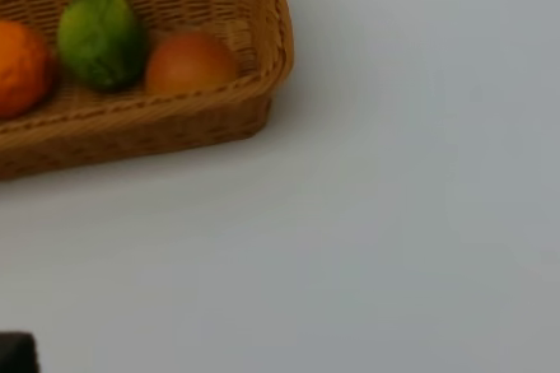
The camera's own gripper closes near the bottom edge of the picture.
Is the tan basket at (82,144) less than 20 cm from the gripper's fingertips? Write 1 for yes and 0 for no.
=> 0
